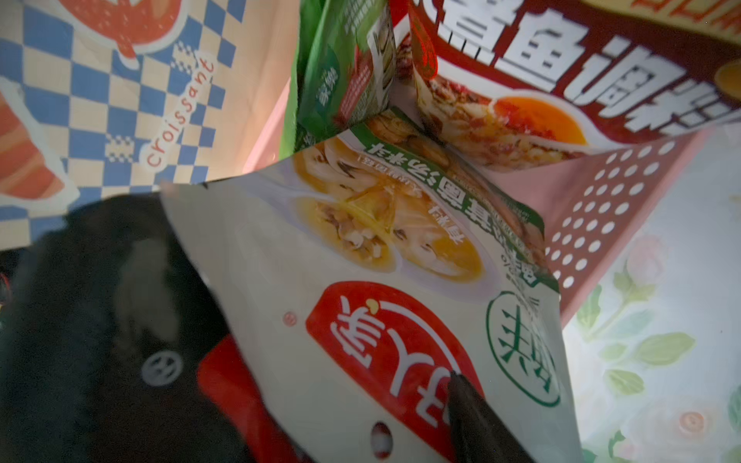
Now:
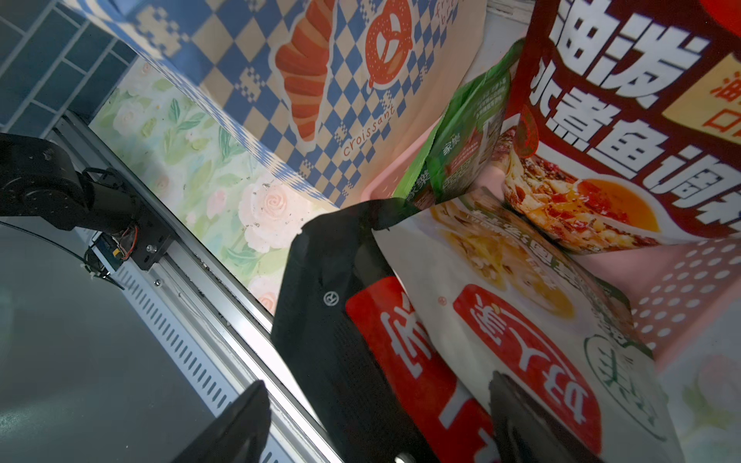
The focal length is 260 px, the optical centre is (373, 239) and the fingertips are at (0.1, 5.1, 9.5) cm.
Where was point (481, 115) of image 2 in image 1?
[358, 26]
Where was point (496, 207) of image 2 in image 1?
[405, 136]
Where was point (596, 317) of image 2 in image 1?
[505, 265]
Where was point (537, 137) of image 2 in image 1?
[433, 52]
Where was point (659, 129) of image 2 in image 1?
[576, 20]
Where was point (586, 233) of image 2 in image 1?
[513, 154]
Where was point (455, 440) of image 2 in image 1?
out of view
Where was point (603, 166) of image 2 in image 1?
[515, 80]
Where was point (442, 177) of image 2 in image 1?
[335, 131]
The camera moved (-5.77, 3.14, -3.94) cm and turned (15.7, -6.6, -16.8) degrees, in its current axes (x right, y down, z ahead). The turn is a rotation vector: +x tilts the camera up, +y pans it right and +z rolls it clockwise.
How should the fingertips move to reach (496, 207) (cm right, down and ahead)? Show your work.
Match in image 1: (405, 136)
Lens distortion: small
Without the rotation = (405, 136) rotated by (-15.7, 6.6, 16.8) degrees = (450, 227)
Shift in x = 450 - 496 = -46 px
Pixels from centre = 450 - 373 = 77 px
Depth = (focal length × move right - pixels from centre × move ahead) / shift = (260 × (-5.77) - 77 × (-3.94)) / (-46) = (-1500.2 - (-303.38)) / (-46) = -1196.82 / (-46) = 26.0 cm
Right of the camera ≈ 12.3 cm
Down from the camera ≈ -3.0 cm
From the fingertips = (right, down, depth) - fingertips = (12.3, -3.0, 26.0) - (0.1, 5.1, 9.5) = (12.2, -8.1, 16.5) cm
Would closing now pinch that exact spot? no
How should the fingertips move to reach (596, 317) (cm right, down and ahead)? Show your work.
Match in image 1: (505, 265)
Lens distortion: small
Without the rotation = (505, 265) rotated by (-15.7, 6.6, 16.8) degrees = (533, 395)
Shift in y = 395 - 317 = 78 px
Pixels from centre = 395 - 239 = 156 px
Depth = (focal length × move down - pixels from centre × move ahead) / shift = (260 × 3.14 - 156 × (-3.94)) / 78 = (816.4 - (-614.64)) / 78 = 1431.04 / 78 = 18.3 cm
Right of the camera ≈ 15.7 cm
Down from the camera ≈ 5.1 cm
From the fingertips = (right, down, depth) - fingertips = (15.7, 5.1, 18.3) - (0.1, 5.1, 9.5) = (15.6, 0.0, 8.8) cm
Would closing now pinch that exact spot? no
